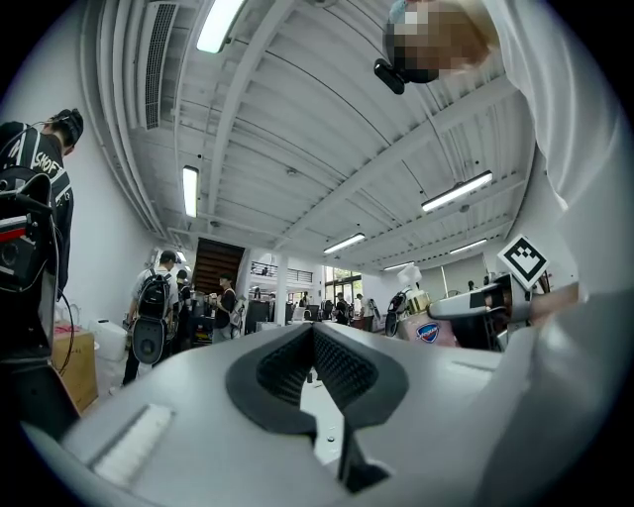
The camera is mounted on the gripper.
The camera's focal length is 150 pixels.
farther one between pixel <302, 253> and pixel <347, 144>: pixel <302, 253>
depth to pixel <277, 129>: 1.34 m
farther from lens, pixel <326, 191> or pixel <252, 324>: pixel <252, 324>
